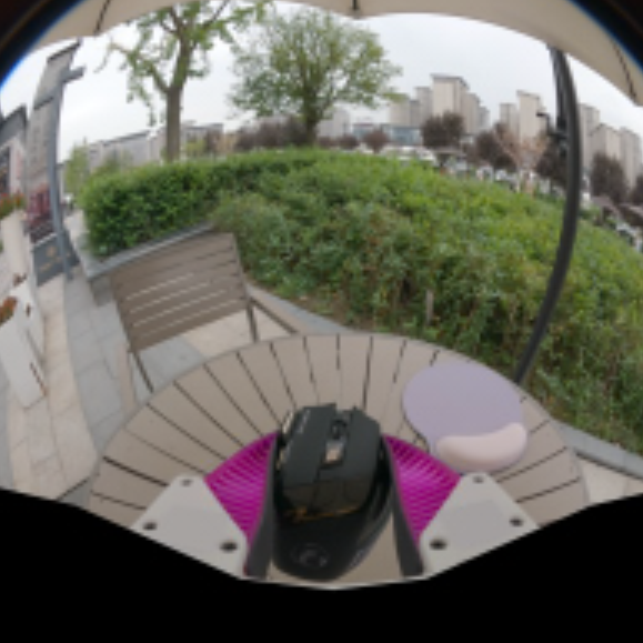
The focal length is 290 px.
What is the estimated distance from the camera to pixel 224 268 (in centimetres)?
99.8

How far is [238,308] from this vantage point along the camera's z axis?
104.3cm

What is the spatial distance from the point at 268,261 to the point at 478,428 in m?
2.235

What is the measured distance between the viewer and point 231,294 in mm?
1025

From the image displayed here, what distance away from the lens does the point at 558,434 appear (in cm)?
35.7

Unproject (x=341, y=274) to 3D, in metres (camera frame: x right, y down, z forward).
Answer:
(0.144, -0.340, 2.099)

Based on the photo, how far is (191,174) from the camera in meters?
2.830

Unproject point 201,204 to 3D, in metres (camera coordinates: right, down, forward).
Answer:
(-1.450, -1.399, 3.095)

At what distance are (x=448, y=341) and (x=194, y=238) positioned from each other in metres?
2.684

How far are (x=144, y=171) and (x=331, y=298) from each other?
2518 millimetres

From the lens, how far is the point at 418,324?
1745mm

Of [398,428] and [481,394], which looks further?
[481,394]

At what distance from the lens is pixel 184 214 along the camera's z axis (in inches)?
117.61

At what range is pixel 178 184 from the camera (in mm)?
2760

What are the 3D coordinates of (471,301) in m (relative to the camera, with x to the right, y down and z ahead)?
(0.834, -0.115, 1.475)

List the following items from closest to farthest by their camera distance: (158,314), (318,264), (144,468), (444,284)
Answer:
(144,468)
(158,314)
(444,284)
(318,264)

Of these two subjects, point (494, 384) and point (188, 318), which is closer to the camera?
point (494, 384)

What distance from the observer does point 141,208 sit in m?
2.522

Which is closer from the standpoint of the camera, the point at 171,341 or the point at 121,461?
the point at 121,461

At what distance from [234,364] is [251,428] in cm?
15.9

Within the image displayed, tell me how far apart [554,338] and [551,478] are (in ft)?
4.297

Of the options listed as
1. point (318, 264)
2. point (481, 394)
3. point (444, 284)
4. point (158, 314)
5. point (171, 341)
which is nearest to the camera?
point (481, 394)

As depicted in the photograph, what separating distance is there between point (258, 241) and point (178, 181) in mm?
1449
